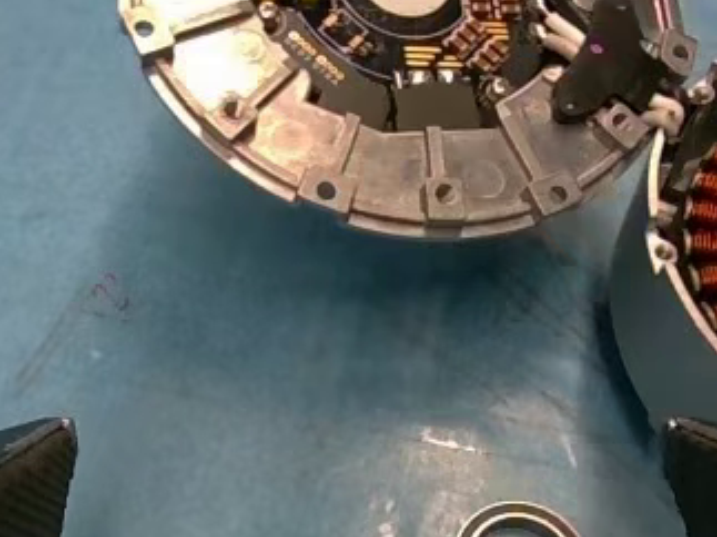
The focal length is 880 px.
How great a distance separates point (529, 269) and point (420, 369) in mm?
30

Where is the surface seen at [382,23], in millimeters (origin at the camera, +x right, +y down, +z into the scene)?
(4, -40, 150)

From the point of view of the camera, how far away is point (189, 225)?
0.169 metres

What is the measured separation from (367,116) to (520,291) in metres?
0.045

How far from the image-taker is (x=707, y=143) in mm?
158

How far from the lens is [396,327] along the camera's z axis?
0.515 ft

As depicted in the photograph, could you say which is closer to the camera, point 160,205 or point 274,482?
point 274,482

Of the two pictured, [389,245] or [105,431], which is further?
[389,245]

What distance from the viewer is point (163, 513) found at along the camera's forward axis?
0.133 metres

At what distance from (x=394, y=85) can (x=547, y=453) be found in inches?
2.54

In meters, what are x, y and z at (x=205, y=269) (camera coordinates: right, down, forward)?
(-0.029, 0.000, 0.162)

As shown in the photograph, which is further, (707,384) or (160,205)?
(160,205)

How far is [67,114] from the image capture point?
18.5 cm

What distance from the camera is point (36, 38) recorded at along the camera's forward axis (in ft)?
0.649

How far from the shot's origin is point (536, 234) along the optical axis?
0.171 m

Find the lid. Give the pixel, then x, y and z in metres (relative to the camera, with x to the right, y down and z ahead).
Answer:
(394,21), at (0.005, -0.040, 0.151)

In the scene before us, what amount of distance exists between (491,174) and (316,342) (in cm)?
4.2

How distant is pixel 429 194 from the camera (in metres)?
0.131
